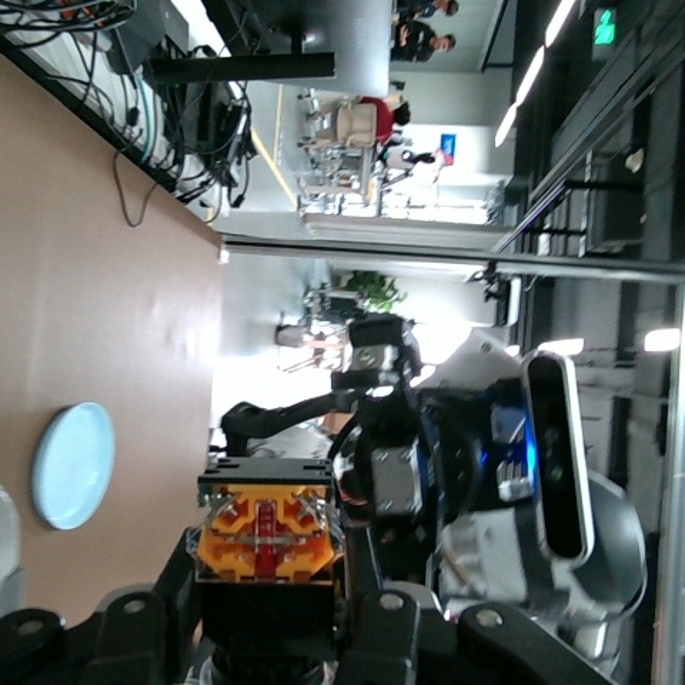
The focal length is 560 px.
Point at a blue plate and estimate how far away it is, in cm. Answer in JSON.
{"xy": [74, 457], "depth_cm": 82.2}
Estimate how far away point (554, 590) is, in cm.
26.9
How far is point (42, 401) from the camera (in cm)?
74.2
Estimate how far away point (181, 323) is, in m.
1.23
